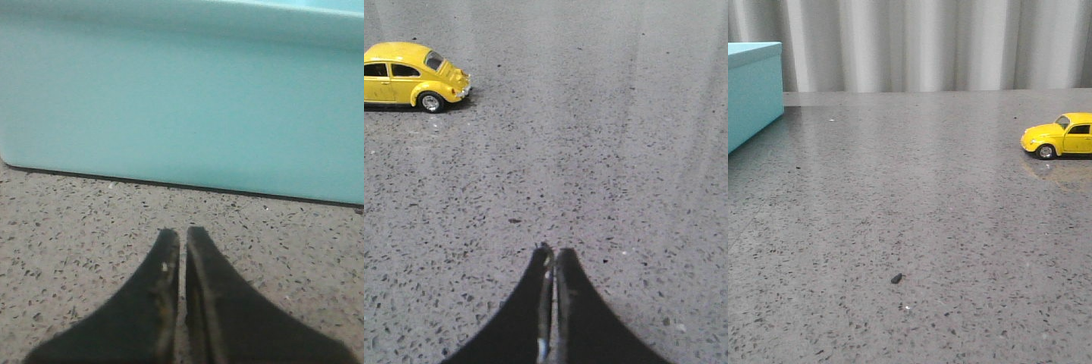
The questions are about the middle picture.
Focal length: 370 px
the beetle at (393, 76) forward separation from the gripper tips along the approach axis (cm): 18.0
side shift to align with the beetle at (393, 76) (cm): 11.3 left
